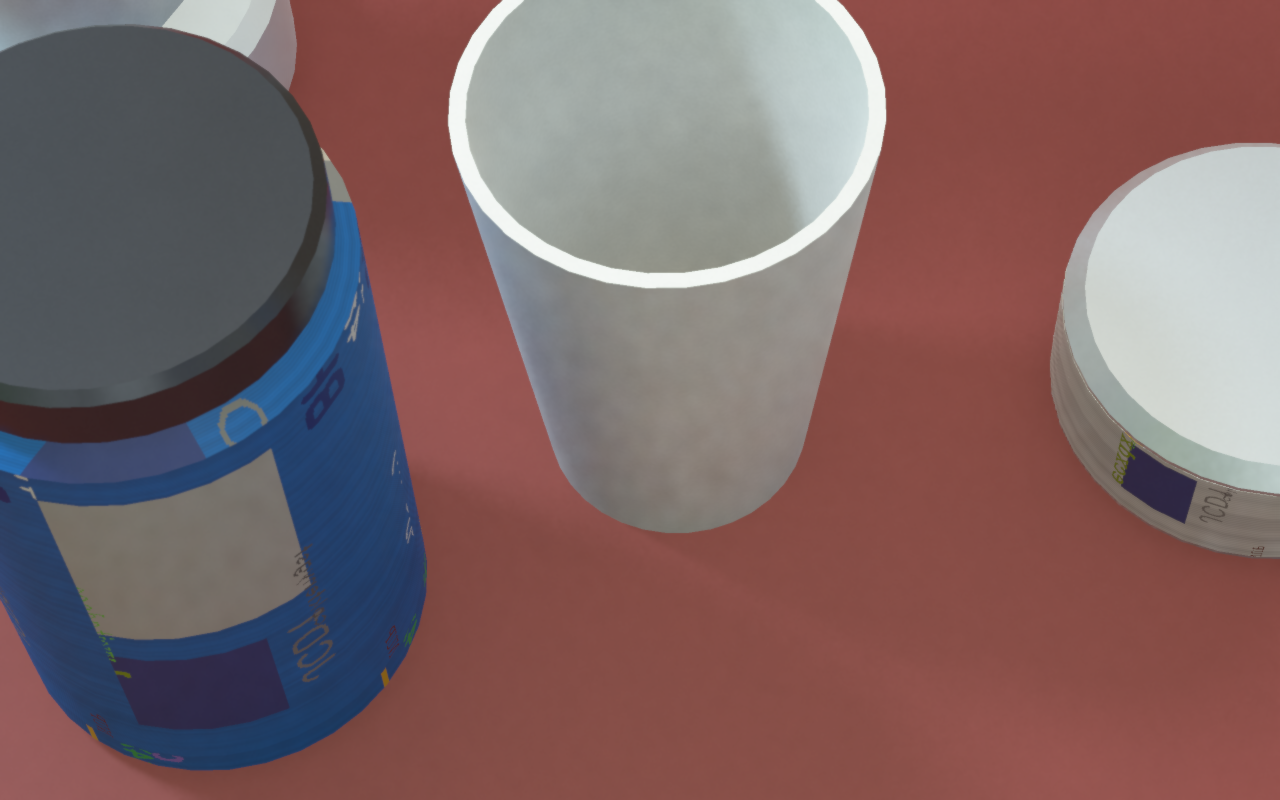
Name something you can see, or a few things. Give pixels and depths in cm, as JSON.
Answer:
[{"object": "jar", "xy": [192, 406], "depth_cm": 42.5}]

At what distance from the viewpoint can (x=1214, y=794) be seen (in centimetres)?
52.6

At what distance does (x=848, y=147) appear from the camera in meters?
0.499

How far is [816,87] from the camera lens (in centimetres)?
50.7

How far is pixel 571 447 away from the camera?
0.541m

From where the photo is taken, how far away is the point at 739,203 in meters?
0.549

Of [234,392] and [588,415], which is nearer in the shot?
[234,392]

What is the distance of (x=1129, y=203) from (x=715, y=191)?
86 millimetres

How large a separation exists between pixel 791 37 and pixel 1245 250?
11.2 centimetres

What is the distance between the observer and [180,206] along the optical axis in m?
0.434

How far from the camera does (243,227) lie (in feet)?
1.414

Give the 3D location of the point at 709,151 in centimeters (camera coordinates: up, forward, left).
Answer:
(5.0, 54.0, -1.4)

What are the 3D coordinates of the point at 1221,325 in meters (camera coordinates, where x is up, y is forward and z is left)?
(0.015, 0.540, -0.117)

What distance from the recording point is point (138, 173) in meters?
0.437

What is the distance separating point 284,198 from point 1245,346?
20.7 cm

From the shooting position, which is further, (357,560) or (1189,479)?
(1189,479)

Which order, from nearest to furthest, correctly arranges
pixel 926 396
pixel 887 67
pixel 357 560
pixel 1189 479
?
pixel 357 560, pixel 1189 479, pixel 926 396, pixel 887 67

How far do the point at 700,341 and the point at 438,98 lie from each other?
163 millimetres
